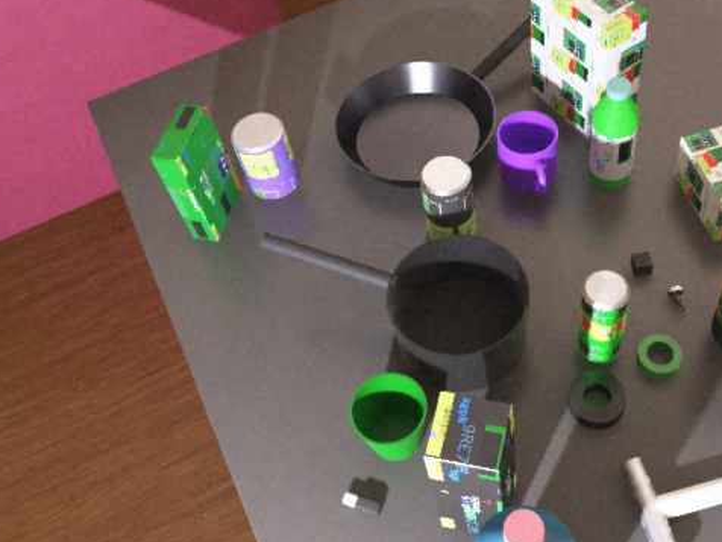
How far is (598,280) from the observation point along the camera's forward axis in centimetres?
95.3

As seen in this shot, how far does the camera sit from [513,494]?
0.971m

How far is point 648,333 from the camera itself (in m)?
1.053

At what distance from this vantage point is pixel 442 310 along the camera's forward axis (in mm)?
1117

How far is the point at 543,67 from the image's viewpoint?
1239mm

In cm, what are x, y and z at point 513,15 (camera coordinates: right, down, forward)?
(25.5, -42.7, 141.3)

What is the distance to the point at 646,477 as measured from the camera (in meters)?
0.934

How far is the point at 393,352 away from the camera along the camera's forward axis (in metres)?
1.099

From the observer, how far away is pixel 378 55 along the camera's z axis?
1.409m

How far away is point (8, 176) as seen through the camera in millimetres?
2141

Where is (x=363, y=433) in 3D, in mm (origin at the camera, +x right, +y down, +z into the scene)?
(4, 183, 991)
